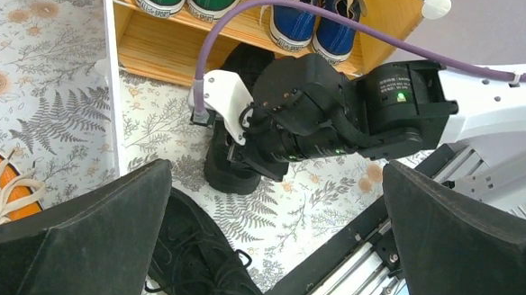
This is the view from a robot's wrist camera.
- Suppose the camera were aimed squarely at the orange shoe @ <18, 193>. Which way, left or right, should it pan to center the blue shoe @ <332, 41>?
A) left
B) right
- B)
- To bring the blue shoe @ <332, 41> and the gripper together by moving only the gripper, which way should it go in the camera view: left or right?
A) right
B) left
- A)
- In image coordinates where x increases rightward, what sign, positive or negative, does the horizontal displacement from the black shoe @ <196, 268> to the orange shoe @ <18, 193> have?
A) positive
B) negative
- B)
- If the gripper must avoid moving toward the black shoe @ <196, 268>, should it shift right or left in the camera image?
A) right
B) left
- A)
